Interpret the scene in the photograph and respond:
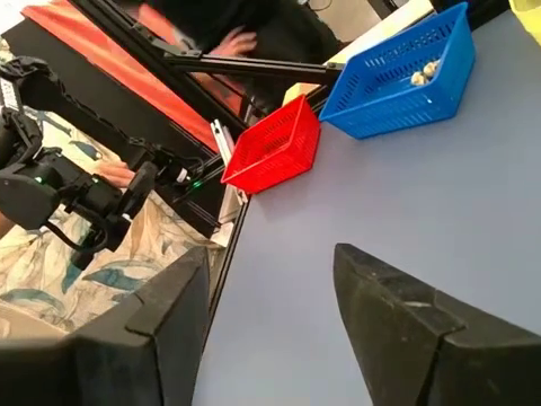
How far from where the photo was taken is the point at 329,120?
17.70 inches

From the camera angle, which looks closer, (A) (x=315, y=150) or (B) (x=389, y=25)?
(A) (x=315, y=150)

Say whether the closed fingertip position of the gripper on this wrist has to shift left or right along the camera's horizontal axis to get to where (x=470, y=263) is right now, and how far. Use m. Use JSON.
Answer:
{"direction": "right", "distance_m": 0.143}

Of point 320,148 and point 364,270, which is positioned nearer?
point 364,270

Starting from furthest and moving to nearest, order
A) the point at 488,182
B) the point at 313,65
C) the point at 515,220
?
the point at 313,65 > the point at 488,182 > the point at 515,220

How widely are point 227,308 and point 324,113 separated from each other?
275mm

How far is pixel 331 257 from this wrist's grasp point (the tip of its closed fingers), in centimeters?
28.7

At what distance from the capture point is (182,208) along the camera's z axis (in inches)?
86.04

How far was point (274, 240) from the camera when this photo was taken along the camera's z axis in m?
0.485

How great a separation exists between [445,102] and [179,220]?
1.876m

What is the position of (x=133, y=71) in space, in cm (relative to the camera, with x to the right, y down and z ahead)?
(-90.0, -86.2, 232.3)

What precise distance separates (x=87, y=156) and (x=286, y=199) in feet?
5.419

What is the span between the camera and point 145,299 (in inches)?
2.73

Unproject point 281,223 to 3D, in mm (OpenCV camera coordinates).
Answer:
(13, 28, 498)

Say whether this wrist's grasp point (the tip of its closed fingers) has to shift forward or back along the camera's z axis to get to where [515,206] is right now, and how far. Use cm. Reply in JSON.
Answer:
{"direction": "forward", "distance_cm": 17.0}

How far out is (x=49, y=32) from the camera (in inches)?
79.69

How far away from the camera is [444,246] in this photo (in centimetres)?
30.1

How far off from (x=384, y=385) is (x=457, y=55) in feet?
1.236

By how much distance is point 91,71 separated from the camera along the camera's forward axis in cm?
215.7

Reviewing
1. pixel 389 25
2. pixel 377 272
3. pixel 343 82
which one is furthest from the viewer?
pixel 389 25

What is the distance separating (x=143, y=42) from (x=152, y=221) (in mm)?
1561

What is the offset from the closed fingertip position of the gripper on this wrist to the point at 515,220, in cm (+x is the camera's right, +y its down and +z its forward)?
(17.1, -0.5, 16.4)

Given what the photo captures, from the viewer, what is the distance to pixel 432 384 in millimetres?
63

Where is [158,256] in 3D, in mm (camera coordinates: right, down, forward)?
(-621, 294, 1979)

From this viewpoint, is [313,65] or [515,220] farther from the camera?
[313,65]

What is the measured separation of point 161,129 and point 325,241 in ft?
7.310

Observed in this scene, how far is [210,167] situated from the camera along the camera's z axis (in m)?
0.796
